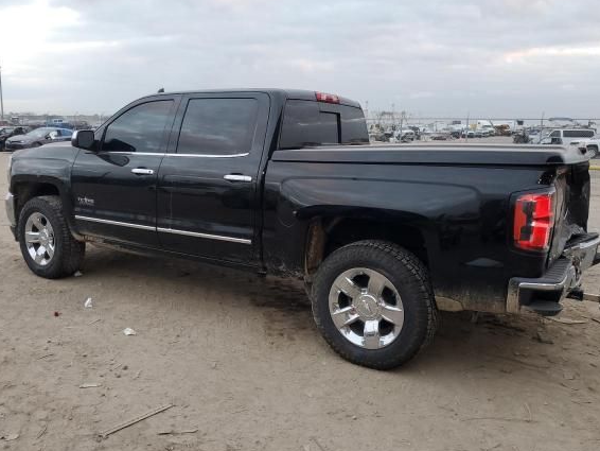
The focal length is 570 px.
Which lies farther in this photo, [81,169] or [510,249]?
[81,169]

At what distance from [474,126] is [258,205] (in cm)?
4030

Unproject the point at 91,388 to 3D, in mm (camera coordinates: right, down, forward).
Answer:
(-1285, 1007, 3525)

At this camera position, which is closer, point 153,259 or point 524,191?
point 524,191

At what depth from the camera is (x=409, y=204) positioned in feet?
11.7

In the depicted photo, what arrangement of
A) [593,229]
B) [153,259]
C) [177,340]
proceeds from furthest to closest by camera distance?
[593,229] → [153,259] → [177,340]

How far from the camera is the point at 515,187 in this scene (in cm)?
327

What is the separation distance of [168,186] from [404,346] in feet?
7.62

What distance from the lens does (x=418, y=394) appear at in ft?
11.6

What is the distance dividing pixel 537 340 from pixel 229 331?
2.40 metres

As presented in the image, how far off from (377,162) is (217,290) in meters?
2.47

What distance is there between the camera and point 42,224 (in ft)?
18.9

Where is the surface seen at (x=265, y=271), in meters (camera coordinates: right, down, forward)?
(-0.26, 0.35, 4.38)

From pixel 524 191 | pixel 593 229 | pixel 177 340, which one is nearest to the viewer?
pixel 524 191

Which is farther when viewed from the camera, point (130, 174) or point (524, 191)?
point (130, 174)

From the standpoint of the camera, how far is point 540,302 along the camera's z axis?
3330mm

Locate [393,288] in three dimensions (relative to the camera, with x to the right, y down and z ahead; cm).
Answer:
(60, 40, 364)

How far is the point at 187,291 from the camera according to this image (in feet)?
18.0

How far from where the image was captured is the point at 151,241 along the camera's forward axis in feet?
16.2

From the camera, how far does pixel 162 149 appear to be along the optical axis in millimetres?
4856

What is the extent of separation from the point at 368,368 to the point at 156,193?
228 centimetres

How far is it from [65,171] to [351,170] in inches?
121

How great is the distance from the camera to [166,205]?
474 cm
